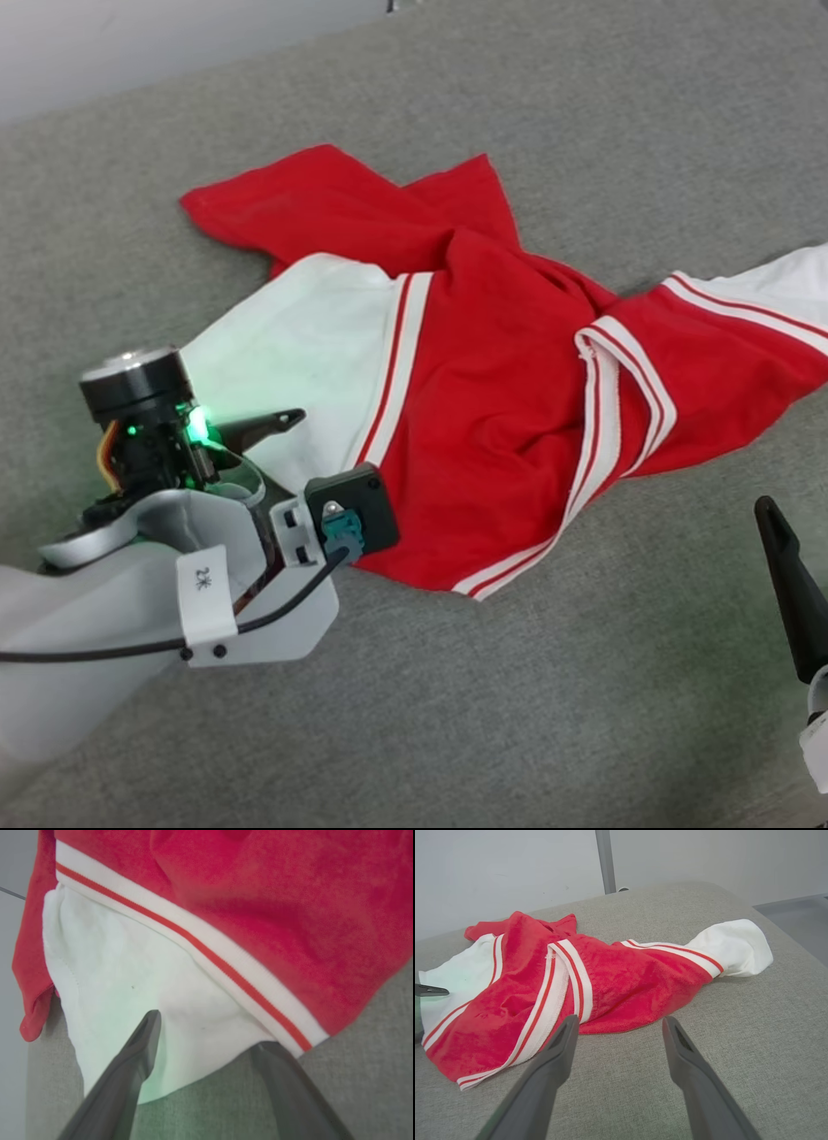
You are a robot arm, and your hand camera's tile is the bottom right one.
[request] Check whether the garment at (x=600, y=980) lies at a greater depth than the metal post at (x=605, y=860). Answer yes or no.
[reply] no
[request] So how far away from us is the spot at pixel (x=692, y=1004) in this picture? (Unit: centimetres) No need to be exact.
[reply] around 23cm
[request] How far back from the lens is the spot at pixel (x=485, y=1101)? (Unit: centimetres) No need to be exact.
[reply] around 18cm
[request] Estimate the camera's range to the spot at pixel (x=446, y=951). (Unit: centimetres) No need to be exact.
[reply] around 32cm
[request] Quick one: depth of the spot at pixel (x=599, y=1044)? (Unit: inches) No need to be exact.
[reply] around 8in
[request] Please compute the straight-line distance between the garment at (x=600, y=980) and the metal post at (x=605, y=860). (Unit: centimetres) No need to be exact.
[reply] around 50cm
